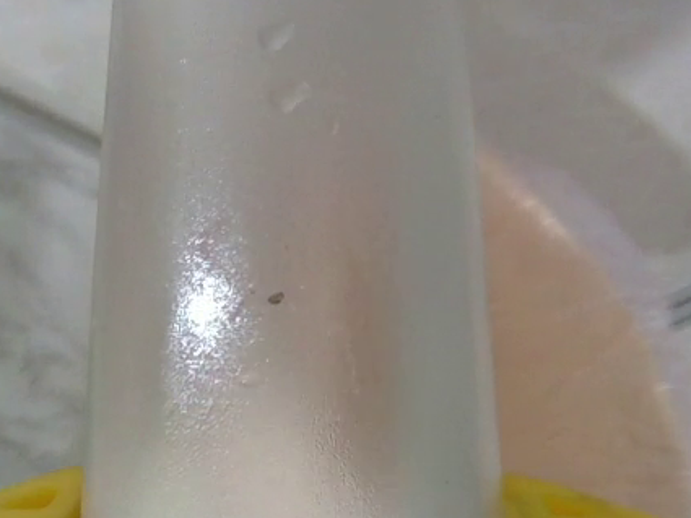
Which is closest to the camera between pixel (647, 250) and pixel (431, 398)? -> Pixel (431, 398).
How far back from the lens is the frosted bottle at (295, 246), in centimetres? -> 7.4cm.
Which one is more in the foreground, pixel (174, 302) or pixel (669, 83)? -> Pixel (174, 302).
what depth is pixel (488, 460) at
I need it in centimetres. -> 7.8cm.
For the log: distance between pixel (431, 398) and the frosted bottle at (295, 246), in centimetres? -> 2.4cm.
